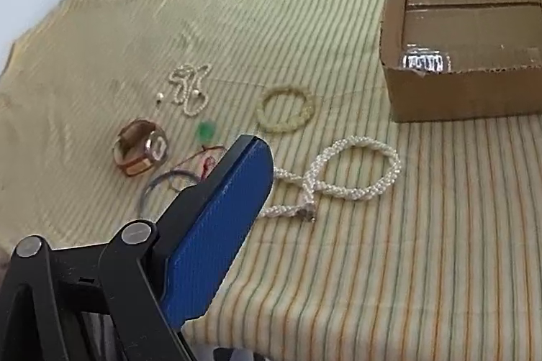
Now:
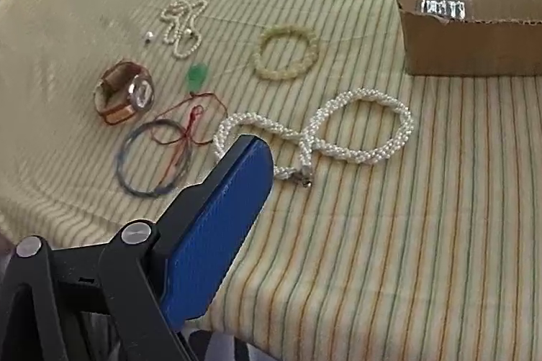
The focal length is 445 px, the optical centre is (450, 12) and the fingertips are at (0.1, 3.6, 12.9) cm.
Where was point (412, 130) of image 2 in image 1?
[400, 169]
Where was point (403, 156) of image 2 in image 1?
[393, 191]
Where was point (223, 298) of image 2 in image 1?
[241, 319]
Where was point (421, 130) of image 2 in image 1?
[408, 169]
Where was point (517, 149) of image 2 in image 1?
[493, 181]
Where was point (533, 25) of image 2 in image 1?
[498, 72]
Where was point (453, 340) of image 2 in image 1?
[445, 344]
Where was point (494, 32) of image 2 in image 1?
[465, 80]
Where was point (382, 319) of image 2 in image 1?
[382, 328]
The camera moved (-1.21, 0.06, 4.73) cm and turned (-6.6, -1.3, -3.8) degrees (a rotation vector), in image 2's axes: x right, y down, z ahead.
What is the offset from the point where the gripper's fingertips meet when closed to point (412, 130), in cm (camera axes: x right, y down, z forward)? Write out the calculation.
Same point in image 1: (400, 169)
Lens distortion: too large to triangulate
Estimated depth ≈ 29.5 cm
Right of the camera ≈ -2.6 cm
Down from the camera ≈ 8.1 cm
From the fingertips = (right, down, depth) − fingertips = (-2.6, 8.1, 29.5) − (0.1, 3.6, 12.9) = (-2.7, 4.5, 16.6) cm
Between the fingers? no
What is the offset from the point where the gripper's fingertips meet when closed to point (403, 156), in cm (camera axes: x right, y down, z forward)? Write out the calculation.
Same point in image 1: (393, 191)
Lens distortion: too large to triangulate
Estimated depth ≈ 28.0 cm
Right of the camera ≈ -3.1 cm
Down from the camera ≈ 9.5 cm
From the fingertips = (right, down, depth) − fingertips = (-3.1, 9.5, 28.0) − (0.1, 3.6, 12.9) = (-3.2, 5.9, 15.1) cm
Between the fingers? no
